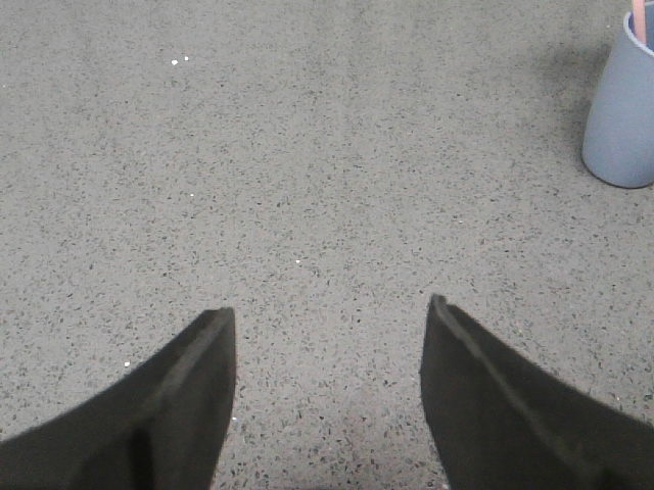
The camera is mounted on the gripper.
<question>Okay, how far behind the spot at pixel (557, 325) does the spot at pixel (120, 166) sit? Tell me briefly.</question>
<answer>I'd say 8.6cm.</answer>
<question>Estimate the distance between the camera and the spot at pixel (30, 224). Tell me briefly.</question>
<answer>Its depth is about 34.7cm.</answer>
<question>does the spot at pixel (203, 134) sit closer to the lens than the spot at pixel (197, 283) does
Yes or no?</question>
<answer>No.</answer>
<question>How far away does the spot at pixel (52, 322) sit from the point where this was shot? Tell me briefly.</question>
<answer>Roughly 30.1cm.</answer>
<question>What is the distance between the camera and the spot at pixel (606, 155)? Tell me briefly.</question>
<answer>Depth: 34.5cm.</answer>
